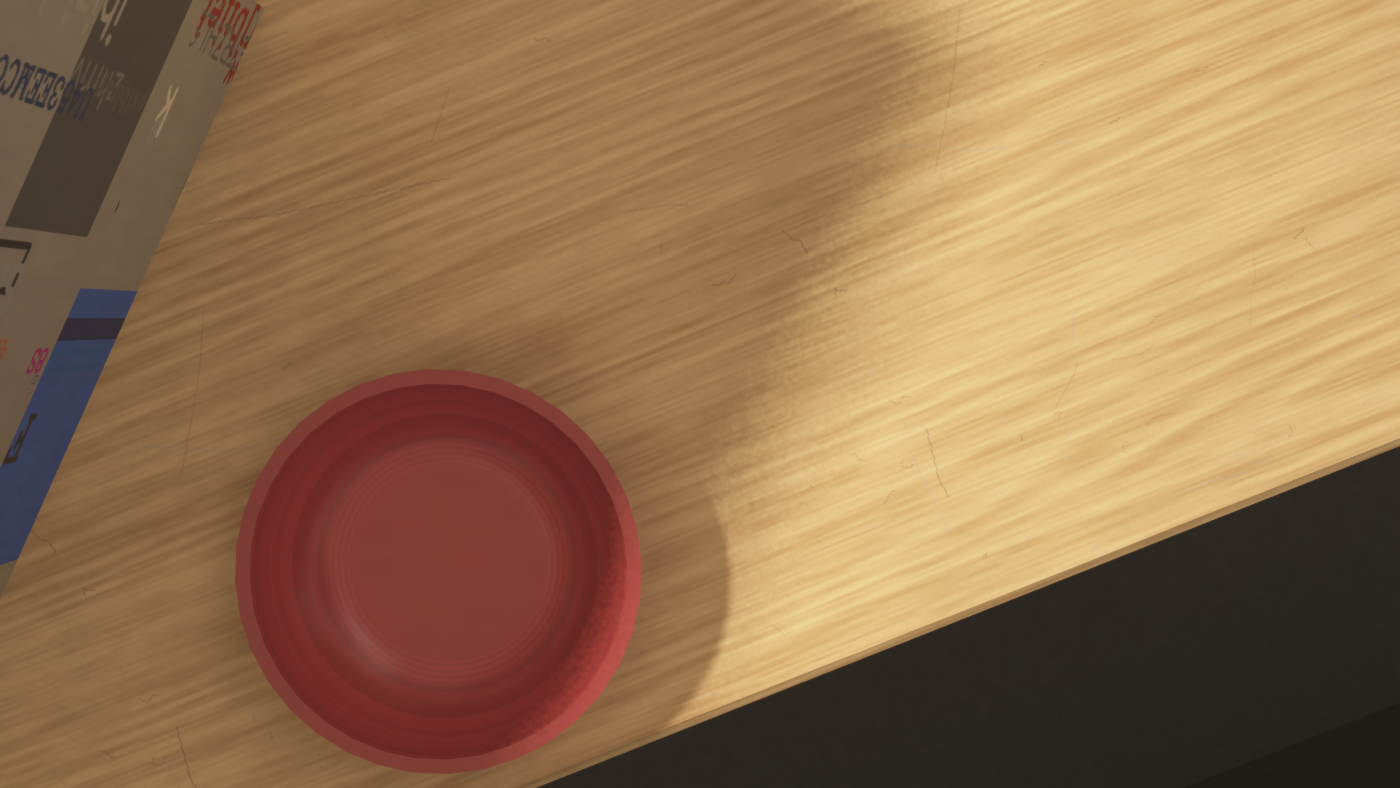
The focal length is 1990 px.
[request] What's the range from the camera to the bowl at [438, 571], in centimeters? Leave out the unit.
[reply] 42.2
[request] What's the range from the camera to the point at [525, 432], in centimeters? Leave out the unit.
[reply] 41.3
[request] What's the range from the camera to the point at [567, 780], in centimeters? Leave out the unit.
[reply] 104.4
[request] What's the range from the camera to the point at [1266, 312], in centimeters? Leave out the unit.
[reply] 42.4
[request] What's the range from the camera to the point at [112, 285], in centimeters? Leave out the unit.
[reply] 40.4
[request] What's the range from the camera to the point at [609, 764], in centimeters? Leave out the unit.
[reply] 104.3
